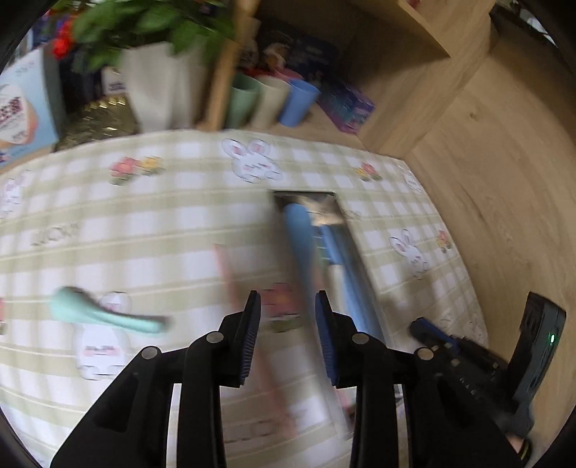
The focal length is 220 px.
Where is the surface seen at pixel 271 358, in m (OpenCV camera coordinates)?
(-0.015, 0.120, 0.201)

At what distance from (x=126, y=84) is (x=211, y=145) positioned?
0.19m

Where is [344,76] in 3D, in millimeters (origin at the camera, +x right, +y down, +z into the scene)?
(183, -512, 544)

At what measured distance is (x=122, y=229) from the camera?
206 millimetres

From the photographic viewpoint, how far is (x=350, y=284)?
0.27 meters

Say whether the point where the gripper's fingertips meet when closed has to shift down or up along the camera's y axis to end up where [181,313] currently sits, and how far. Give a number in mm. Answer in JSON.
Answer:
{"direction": "down", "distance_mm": 38}

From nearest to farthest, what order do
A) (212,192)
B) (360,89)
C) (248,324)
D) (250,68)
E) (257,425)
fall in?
(248,324)
(257,425)
(212,192)
(250,68)
(360,89)

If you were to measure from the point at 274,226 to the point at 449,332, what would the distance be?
0.37 meters

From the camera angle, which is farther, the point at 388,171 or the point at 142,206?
the point at 388,171

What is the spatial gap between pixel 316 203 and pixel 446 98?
0.49m

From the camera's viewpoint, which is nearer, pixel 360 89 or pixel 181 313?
pixel 181 313

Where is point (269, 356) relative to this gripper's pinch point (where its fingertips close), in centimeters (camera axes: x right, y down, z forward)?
(-1.7, 8.3, 7.1)

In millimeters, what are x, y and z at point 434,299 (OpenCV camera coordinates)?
(269, 109, 329)

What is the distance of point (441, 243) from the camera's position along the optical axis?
0.43 metres

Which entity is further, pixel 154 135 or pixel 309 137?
pixel 309 137

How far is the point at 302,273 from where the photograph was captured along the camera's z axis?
240 millimetres

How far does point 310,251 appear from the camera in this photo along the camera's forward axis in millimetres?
258

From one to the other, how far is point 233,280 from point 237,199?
0.364 feet

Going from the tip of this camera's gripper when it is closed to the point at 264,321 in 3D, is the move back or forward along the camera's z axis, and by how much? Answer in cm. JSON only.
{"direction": "forward", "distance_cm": 8.8}

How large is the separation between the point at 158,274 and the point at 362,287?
0.23 metres

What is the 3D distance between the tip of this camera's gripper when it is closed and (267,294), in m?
0.11

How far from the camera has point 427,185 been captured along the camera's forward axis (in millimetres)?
521

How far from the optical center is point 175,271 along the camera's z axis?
0.21 m

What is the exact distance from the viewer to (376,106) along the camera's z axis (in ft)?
1.60

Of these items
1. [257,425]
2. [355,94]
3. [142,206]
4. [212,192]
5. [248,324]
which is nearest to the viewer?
[248,324]

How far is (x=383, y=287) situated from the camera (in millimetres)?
297

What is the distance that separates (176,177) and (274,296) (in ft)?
0.67
